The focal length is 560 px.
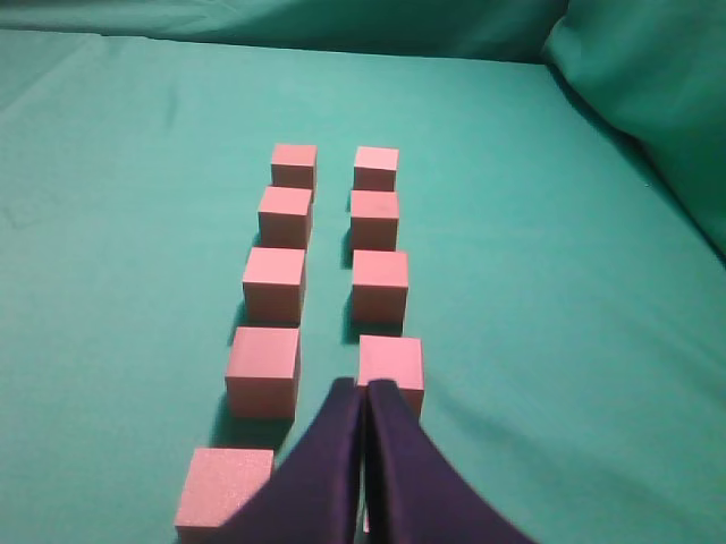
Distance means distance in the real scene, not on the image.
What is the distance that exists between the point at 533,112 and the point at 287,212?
0.312 metres

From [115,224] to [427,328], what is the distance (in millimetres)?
210

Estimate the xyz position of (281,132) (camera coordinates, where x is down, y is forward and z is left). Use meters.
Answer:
(-0.102, 0.477, 0.072)

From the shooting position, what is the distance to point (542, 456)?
241 millimetres

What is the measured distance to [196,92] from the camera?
1.755 feet

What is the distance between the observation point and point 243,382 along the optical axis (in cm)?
23.9

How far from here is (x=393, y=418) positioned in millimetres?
96

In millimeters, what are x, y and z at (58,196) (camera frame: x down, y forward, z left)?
(-37, 379, 207)

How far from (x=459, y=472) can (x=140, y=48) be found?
585 mm

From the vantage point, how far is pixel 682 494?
0.233 meters

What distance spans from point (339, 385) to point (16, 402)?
0.209m

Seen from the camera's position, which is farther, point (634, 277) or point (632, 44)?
point (632, 44)

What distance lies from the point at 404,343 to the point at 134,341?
5.39 inches

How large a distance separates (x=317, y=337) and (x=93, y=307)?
0.121 metres

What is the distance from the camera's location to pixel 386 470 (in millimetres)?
81

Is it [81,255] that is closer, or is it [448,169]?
[81,255]

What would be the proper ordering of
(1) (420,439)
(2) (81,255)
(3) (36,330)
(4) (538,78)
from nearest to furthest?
(1) (420,439) < (3) (36,330) < (2) (81,255) < (4) (538,78)

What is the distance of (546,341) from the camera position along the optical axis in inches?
11.68

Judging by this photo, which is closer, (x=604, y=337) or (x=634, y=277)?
(x=604, y=337)

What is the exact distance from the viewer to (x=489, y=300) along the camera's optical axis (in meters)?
0.318

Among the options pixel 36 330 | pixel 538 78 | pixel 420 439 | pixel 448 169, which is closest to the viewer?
pixel 420 439

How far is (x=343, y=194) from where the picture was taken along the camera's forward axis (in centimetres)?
40.2

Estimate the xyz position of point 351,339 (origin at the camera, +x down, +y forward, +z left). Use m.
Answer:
(0.046, 0.289, 0.008)
